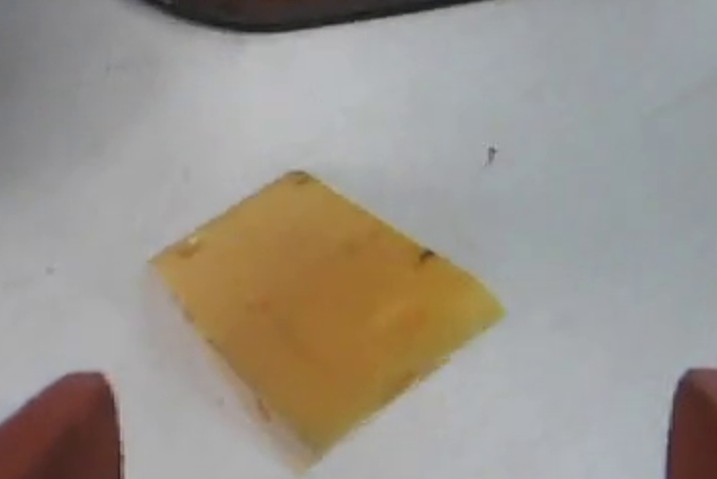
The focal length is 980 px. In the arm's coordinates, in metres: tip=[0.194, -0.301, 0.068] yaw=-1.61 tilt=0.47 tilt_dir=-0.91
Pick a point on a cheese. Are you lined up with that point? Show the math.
Cheese: at (325, 317)
Where the gripper would land: (378, 433)
Error right in the image ≈ -0.001 m
Error up in the image ≈ 0.012 m
Image right, in the arm's axes = (cos(yaw), sin(yaw)) = (cos(-1.61), sin(-1.61)) = (-0.039, -0.999)
Image up, in the arm's axes = (-sin(yaw), cos(yaw)) = (0.999, -0.039)
Move = error right × image right + error up × image up = -0.001 × (-0.039, -0.999) + 0.012 × (0.999, -0.039) = (0.012, 0.001) m
New position = tip + move = (0.194, -0.301) + (0.012, 0.001) = (0.206, -0.300) m
Distance to move = √(0.012² + 0.001²) = 0.012 m
Lined up (within 0.02 m)? 0.012 < 0.02, so yes
